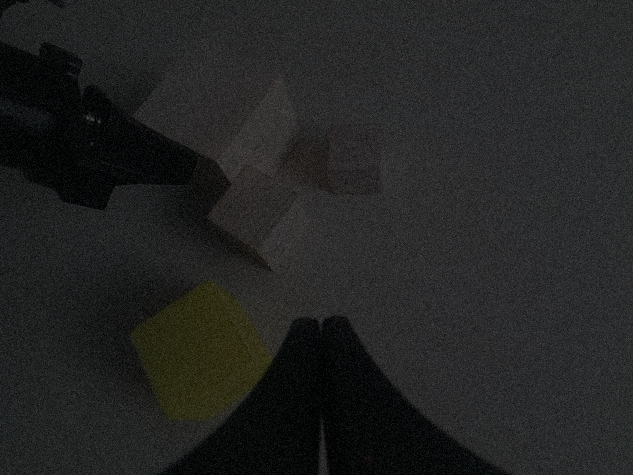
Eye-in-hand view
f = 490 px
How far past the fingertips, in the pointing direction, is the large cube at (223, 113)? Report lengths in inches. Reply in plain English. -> In the gripper's forward direction, the gap from the tips to the large cube at (223, 113) measures 9.5 inches.
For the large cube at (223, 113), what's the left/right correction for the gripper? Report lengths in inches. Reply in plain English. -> The off-center distance of the large cube at (223, 113) from the gripper centerline is 2.5 inches left.
